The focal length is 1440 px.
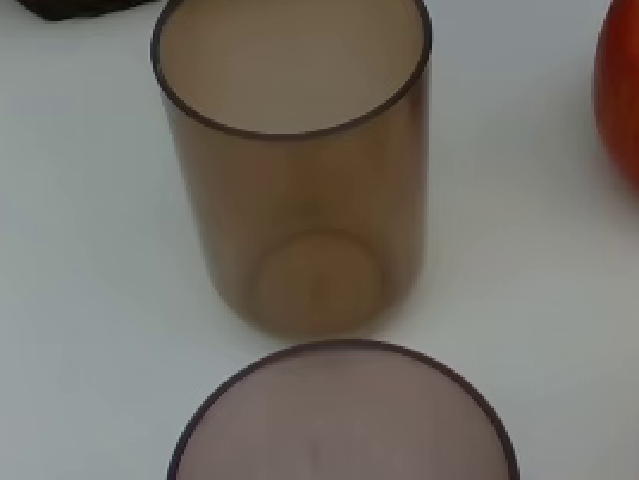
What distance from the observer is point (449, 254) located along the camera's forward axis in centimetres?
45.8

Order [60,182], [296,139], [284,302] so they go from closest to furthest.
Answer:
[296,139] → [284,302] → [60,182]

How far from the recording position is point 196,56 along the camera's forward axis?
1.258 feet

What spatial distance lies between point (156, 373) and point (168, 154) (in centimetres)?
8.8

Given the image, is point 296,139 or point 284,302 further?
point 284,302

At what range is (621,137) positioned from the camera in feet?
1.44

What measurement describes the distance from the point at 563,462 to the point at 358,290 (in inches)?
3.01

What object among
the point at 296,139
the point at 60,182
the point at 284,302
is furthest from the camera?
the point at 60,182

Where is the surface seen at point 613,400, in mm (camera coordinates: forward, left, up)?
(424, -87, -47)

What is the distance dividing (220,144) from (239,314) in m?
0.09

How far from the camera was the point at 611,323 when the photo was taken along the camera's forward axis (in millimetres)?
441

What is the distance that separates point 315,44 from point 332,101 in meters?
0.02

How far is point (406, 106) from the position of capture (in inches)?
14.51

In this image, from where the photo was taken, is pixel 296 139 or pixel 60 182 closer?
pixel 296 139

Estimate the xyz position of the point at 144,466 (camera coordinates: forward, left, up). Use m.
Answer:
(0.408, 0.050, -0.064)

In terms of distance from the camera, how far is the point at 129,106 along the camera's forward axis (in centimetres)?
49.7

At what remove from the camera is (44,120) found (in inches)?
19.38

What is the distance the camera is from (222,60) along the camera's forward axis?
392 millimetres

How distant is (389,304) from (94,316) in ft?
0.30

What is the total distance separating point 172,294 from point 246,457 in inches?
5.12

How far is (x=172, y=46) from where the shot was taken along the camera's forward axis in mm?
374

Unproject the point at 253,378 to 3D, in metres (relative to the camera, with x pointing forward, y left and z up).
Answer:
(0.316, 0.014, -0.030)
